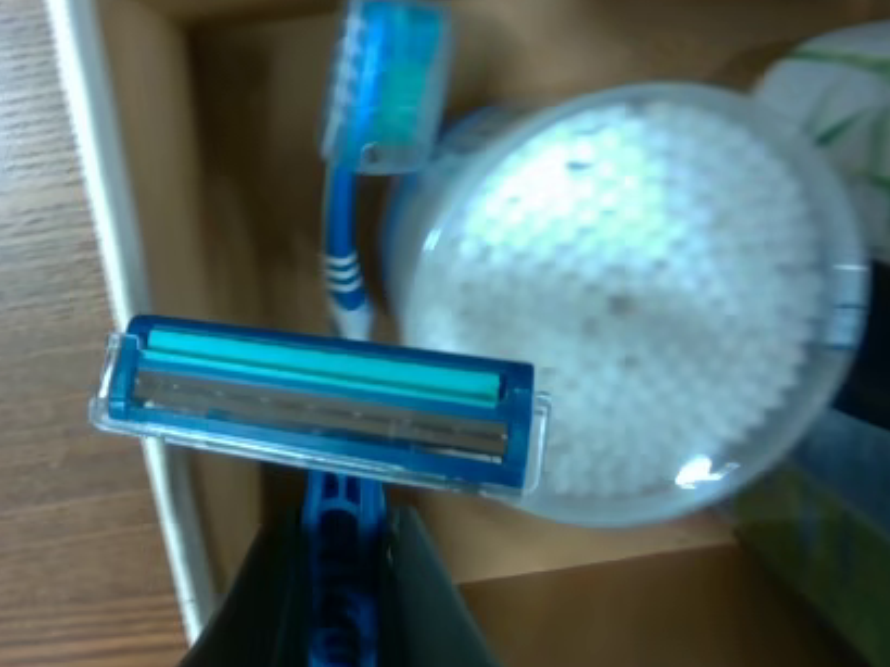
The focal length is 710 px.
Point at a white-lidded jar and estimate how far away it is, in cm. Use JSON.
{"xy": [624, 248], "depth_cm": 12.0}
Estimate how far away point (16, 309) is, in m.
0.20
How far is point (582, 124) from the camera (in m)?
0.11
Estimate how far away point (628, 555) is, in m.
0.23
